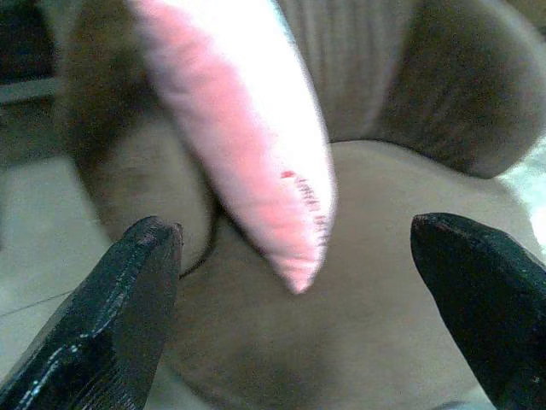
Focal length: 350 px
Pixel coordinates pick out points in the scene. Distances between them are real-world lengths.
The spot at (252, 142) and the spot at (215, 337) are 244 millimetres apart.
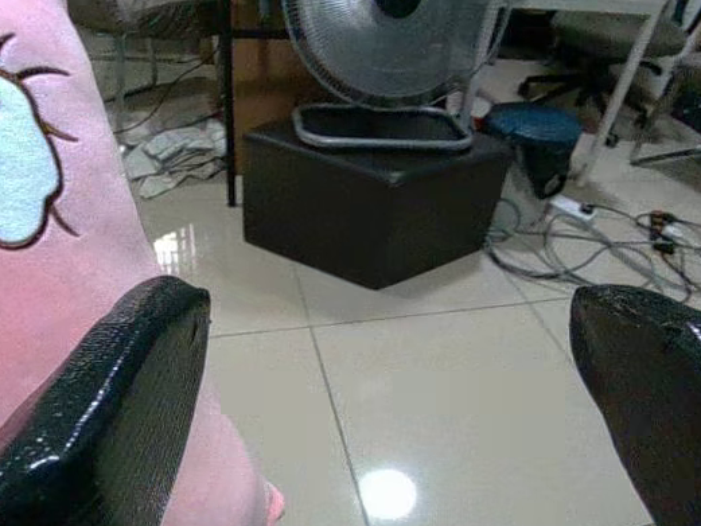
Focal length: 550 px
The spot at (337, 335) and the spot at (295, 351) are 93 millimetres apart.
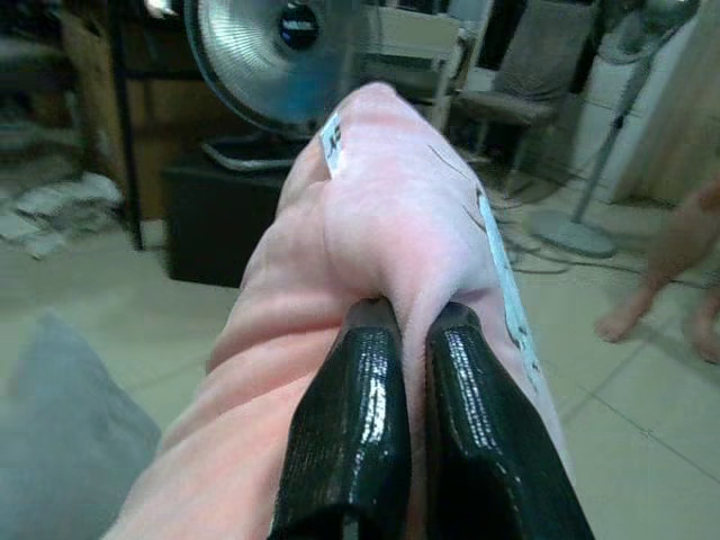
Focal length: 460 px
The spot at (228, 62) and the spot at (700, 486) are 1255 millimetres apart.
